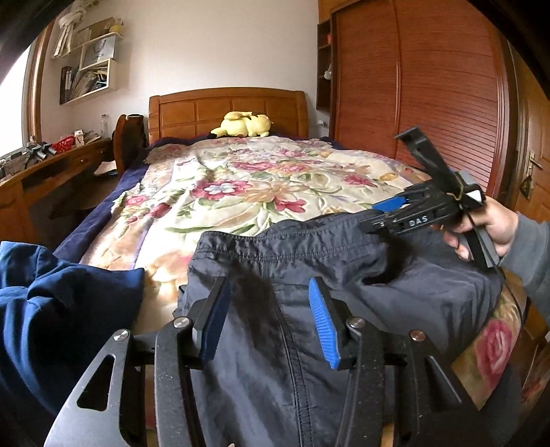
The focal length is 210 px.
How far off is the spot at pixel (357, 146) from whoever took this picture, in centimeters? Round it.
141

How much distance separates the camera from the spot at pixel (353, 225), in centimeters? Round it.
26

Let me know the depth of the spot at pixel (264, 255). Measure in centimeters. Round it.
28

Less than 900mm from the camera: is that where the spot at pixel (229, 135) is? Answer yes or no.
no

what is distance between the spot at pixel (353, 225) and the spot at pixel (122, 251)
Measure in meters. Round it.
0.43

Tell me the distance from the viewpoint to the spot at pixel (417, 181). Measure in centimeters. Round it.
70

